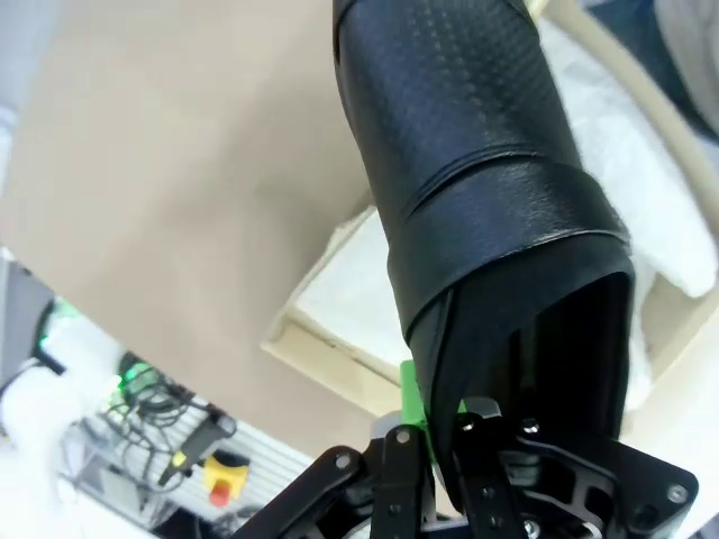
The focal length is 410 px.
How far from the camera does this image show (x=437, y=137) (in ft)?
0.318

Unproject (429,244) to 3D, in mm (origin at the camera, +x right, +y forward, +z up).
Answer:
(16, 94, 8)

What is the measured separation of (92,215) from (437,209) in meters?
0.469

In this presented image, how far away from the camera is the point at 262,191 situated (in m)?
0.395

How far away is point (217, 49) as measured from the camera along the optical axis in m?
0.339

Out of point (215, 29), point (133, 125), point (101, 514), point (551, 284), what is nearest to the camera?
point (551, 284)

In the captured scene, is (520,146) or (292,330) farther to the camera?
(292,330)

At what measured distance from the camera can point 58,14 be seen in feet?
1.021

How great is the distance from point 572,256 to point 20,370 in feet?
2.149

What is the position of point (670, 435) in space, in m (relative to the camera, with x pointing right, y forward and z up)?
(0.488, 0.476, -0.251)

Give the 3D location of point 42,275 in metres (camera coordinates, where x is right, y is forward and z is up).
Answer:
(-0.446, 0.448, 0.001)

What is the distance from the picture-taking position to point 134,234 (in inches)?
16.51

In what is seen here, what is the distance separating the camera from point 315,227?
0.407m

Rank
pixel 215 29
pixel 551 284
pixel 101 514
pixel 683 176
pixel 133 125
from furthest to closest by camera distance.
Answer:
pixel 101 514 → pixel 133 125 → pixel 215 29 → pixel 683 176 → pixel 551 284

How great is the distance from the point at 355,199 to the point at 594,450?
1.109 ft

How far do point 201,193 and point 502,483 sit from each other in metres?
0.398

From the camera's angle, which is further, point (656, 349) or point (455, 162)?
point (656, 349)

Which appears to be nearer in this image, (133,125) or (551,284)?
(551,284)

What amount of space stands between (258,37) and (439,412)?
371 mm

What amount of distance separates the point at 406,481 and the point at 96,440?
93.2cm

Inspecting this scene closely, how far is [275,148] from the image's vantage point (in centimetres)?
37.7

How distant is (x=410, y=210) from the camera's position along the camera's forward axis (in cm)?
10.2

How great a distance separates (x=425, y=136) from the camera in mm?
99
